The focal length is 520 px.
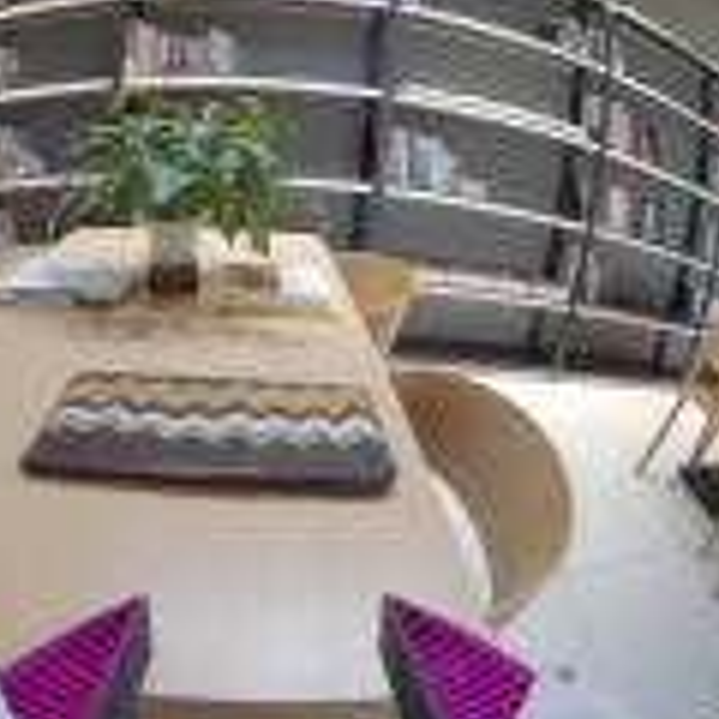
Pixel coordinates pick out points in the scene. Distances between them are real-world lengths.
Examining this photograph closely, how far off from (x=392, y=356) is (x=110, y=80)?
1.77m

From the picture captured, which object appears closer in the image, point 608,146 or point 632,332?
point 608,146

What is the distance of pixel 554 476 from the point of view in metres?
0.57

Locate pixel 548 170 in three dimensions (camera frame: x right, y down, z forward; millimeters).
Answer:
(1004, -967, 2455)

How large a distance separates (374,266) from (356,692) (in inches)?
45.95

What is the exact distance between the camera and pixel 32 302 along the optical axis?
75.9 centimetres

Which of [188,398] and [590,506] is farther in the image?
[590,506]

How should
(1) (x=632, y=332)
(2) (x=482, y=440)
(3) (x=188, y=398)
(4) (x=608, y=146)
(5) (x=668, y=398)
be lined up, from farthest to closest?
(1) (x=632, y=332), (5) (x=668, y=398), (4) (x=608, y=146), (2) (x=482, y=440), (3) (x=188, y=398)

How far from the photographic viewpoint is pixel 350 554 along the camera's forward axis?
394mm

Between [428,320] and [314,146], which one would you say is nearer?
[314,146]

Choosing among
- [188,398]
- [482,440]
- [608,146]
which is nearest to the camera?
[188,398]

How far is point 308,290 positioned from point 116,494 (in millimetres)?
510

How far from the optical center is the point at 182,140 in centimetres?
73.6

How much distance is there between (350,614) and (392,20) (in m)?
2.12

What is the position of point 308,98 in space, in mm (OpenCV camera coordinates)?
(-181, -1183, 2163)

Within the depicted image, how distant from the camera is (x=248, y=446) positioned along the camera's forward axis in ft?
1.56

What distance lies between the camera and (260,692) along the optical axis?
0.27m

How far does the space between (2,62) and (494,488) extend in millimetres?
2499

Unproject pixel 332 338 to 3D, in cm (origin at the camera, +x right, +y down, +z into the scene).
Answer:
(-3.9, -3.2, 77.8)

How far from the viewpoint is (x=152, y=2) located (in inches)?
69.35

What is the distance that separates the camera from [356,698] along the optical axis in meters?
0.28

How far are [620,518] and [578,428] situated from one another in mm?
610

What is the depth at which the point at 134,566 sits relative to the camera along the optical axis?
33.7 centimetres
